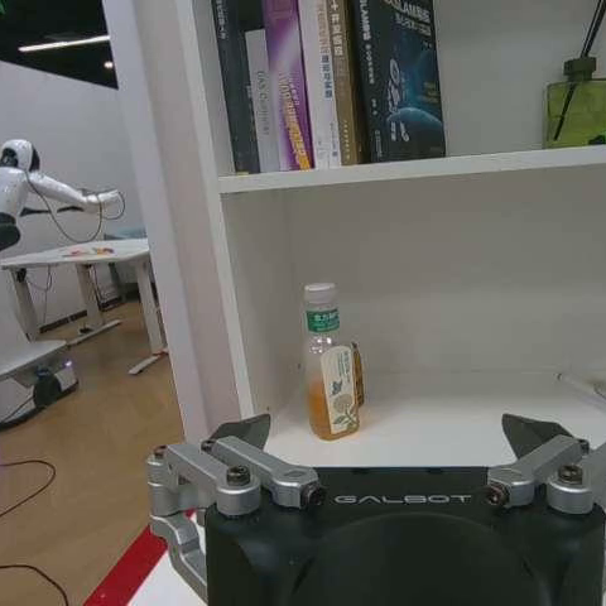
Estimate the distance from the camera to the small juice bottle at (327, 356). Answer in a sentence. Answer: From the viewpoint of this photo, the small juice bottle at (327, 356) is 0.607 m away.
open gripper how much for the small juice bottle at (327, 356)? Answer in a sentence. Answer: To fit around the small juice bottle at (327, 356), the fingers should spread 0.059 m.
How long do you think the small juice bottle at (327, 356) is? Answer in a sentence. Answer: Based on the photo, the length of the small juice bottle at (327, 356) is estimated at 0.202 m.
